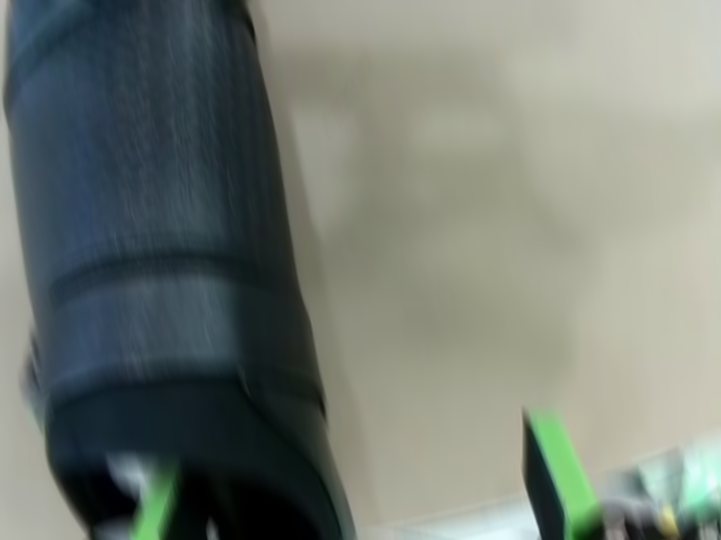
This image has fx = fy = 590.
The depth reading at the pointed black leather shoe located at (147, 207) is 12.4 centimeters.
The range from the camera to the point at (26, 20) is 14.3 centimeters.
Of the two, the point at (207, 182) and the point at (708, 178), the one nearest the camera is the point at (207, 182).
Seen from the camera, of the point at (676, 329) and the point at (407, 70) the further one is the point at (676, 329).
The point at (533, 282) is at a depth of 21.2 centimeters.
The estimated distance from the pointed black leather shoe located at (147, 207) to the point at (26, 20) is 8.1 centimeters.
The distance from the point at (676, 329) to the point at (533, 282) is 7.4 centimeters.
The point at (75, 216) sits 12.5 centimeters from the camera.
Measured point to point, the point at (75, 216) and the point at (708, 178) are 22.5 centimeters apart.
